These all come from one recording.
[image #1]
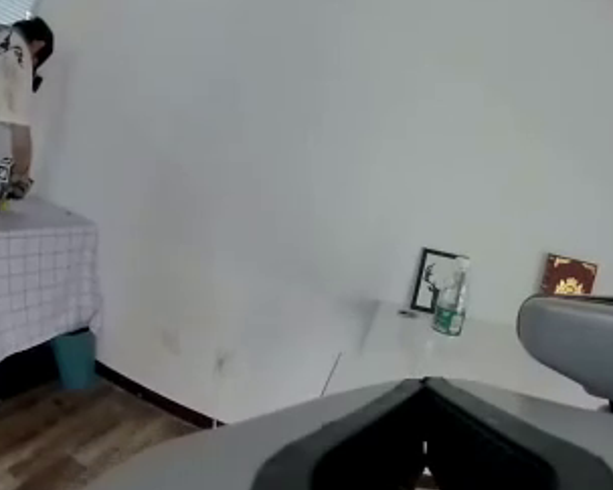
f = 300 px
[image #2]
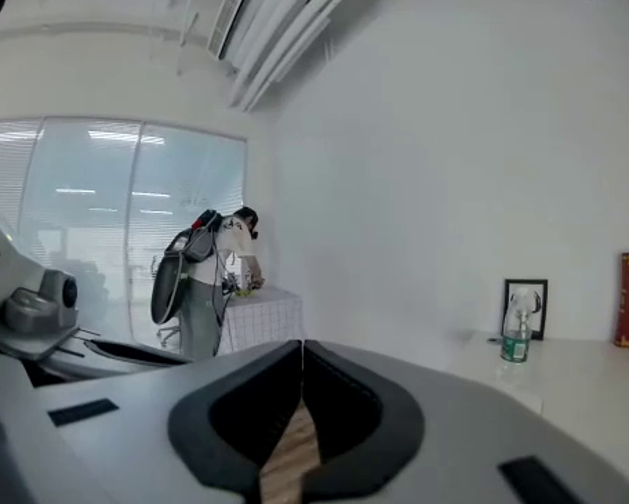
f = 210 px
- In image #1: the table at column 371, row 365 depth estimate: 0.562 meters.
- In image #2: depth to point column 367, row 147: 1.098 meters.
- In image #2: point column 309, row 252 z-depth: 1.572 meters.
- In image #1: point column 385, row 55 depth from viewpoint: 0.888 meters.
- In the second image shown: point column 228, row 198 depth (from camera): 2.031 meters.
